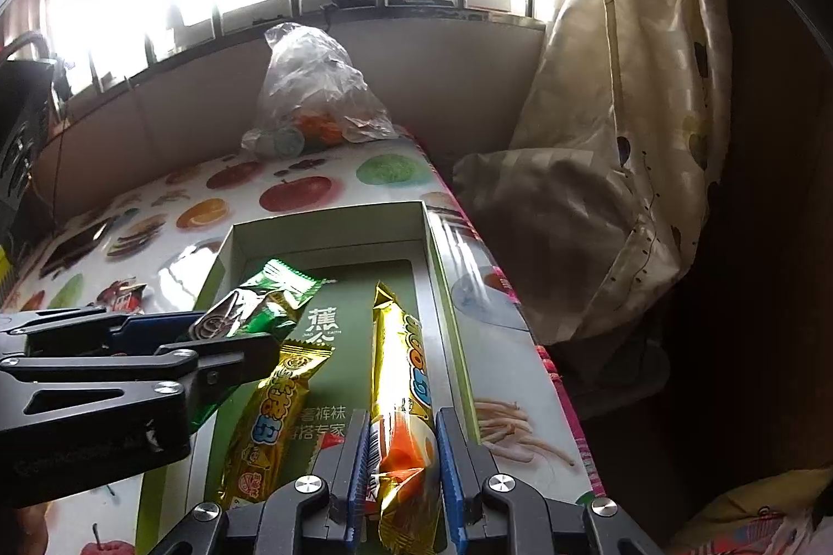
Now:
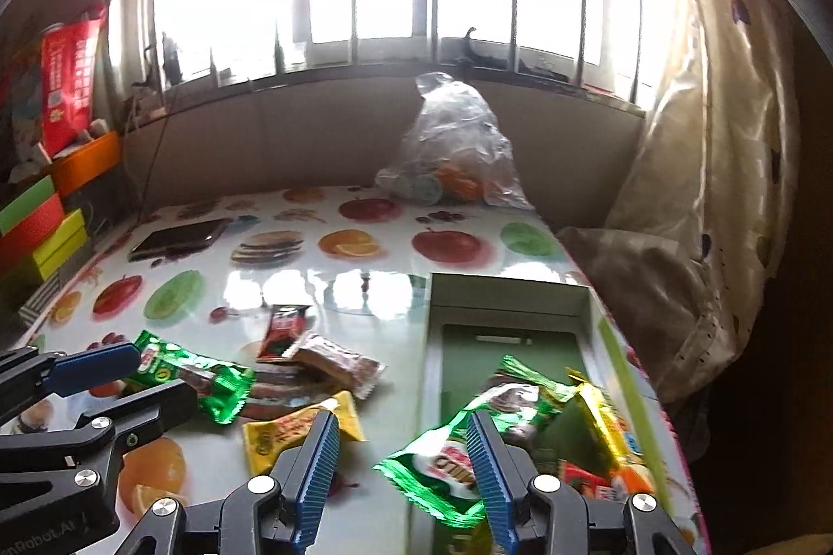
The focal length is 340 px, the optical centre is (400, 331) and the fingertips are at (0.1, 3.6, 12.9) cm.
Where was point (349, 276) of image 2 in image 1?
[191, 246]
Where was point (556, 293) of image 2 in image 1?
[382, 216]
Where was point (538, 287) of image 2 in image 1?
[356, 213]
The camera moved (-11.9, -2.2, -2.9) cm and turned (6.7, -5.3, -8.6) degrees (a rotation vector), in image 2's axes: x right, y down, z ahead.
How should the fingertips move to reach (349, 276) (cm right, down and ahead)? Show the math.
Match in image 1: (191, 246)
Lens distortion: too large to triangulate
Depth ≈ 34.6 cm
Right of the camera = (x - centre x) * depth / focal length = (349 - 400) * 34.6 / 340 = -5.2 cm
Down from the camera = (y - centre y) * depth / focal length = (276 - 331) * 34.6 / 340 = -5.6 cm
Offset = (right, down, depth) - fingertips = (-5.2, -5.6, 34.6) - (0.1, 3.6, 12.9) = (-5.3, -9.2, 21.7) cm
Between the fingers? no
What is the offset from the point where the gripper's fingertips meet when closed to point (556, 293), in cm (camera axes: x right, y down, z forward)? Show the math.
Match in image 1: (382, 216)
Lens distortion: too large to triangulate
Depth ≈ 27.8 cm
Right of the camera ≈ 13.8 cm
Down from the camera ≈ -3.3 cm
Offset = (right, down, depth) - fingertips = (13.8, -3.3, 27.8) - (0.1, 3.6, 12.9) = (13.7, -6.9, 14.9) cm
Between the fingers? no
